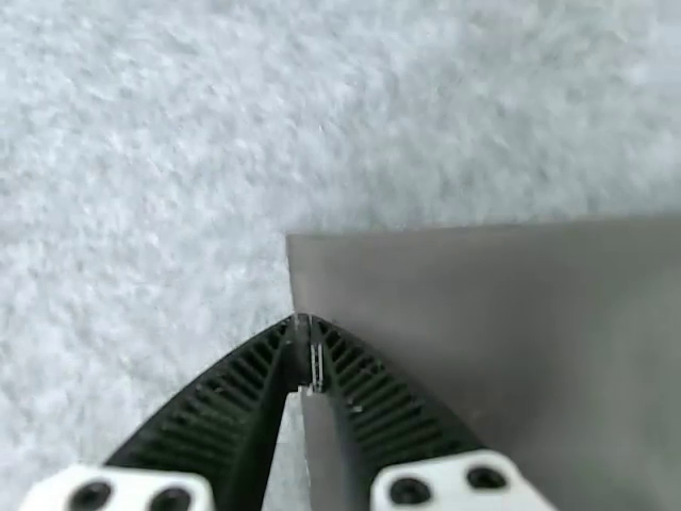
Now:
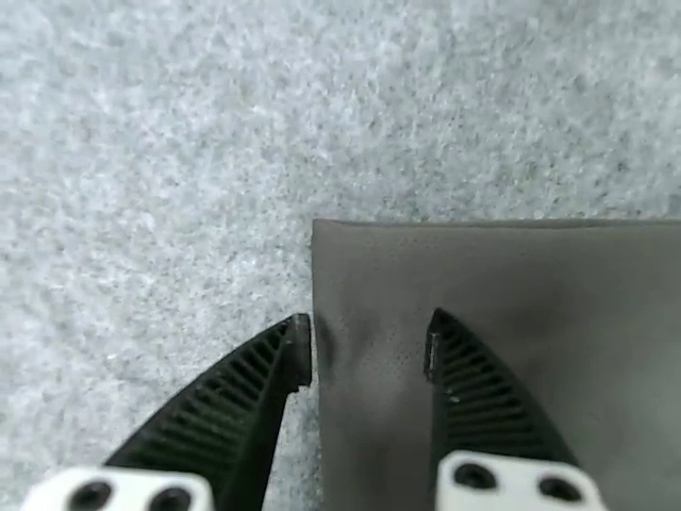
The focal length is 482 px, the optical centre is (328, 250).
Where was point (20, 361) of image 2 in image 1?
[46, 365]
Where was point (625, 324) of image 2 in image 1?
[558, 307]
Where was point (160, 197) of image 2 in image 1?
[163, 219]
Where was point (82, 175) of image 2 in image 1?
[99, 203]
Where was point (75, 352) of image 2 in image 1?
[93, 355]
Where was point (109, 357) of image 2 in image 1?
[122, 358]
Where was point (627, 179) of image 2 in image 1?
[549, 187]
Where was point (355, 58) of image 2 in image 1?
[318, 98]
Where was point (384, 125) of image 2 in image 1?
[346, 151]
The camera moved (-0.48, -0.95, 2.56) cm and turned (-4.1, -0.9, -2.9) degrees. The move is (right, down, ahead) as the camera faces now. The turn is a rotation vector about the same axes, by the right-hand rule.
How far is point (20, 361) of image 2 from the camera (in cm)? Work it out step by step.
Match in image 1: (46, 365)
Lens distortion: small
Corrected for the turn = (46, 365) rotated by (4.1, 0.9, 2.9) degrees = (55, 314)
Shift in y = 314 - 361 = -47 px
Pixels from centre = 314 - 250 = 64 px
Depth = (focal length * move down - pixels from centre * move ahead) / shift = (482 * (-0.95) - 64 * 2.56) / (-47) = (-457.9 - 163.84) / (-47) = -621.74 / (-47) = 13.2 cm
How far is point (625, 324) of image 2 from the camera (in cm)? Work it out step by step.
Match in image 1: (558, 307)
Lens distortion: small
Corrected for the turn = (558, 307) rotated by (4.1, 0.9, 2.9) degrees = (563, 284)
Shift in x = 563 - 625 = -62 px
Pixels from centre = 563 - 328 = 235 px
Depth = (focal length * move right - pixels from centre * move ahead) / shift = (482 * (-0.48) - 235 * 2.56) / (-62) = (-231.36 - 601.6) / (-62) = -832.96 / (-62) = 13.4 cm
